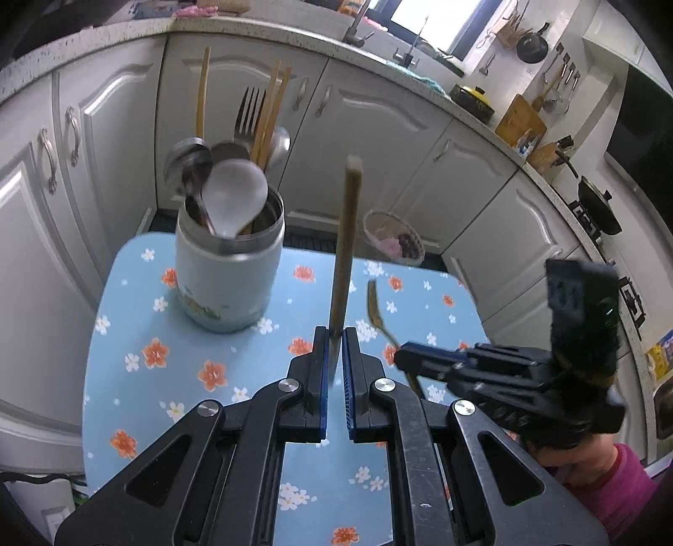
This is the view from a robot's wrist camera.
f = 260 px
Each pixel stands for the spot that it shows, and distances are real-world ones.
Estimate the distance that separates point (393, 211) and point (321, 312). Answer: Straight line: 83.8 cm.
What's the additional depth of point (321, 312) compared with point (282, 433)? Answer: Point (321, 312) sits 24.6 cm further back.
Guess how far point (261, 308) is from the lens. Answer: Roughly 25.7 cm from the viewpoint.
